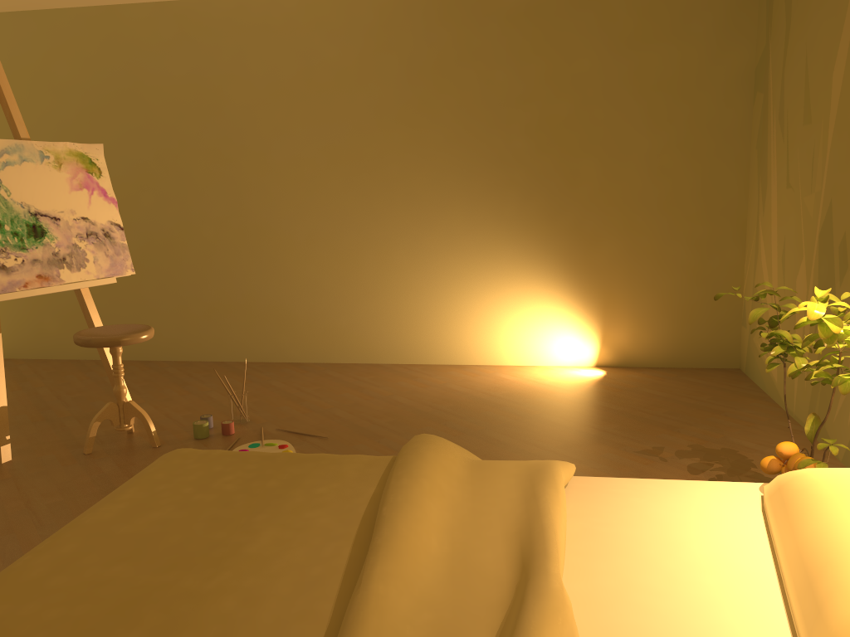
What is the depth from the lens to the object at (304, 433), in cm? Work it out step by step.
Edge pixels: (276, 429), (326, 438)
Real span across the view ≈ 24.8 cm
Span in the image = √((326 - 276)² + (438 - 429)²) = 51 px
Focal length ≈ 740 px
Depth = focal length · real span / span in the image = 740 · 24.8 / 51 = 359.8 cm
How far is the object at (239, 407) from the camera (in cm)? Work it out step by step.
Edge pixels: (244, 388), (246, 422)
Real span across the view ≈ 17.5 cm
Span in the image = √((246 - 244)² + (422 - 388)²) = 34 px
Depth = focal length · real span / span in the image = 740 · 17.5 / 34 = 380.9 cm
